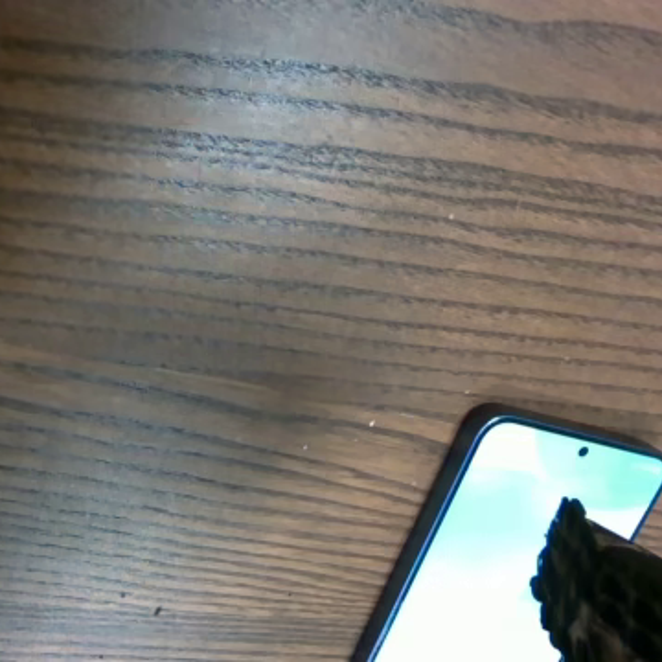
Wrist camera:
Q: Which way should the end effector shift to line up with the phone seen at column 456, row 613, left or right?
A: right
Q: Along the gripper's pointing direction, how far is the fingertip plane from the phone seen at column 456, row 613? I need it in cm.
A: 5.9
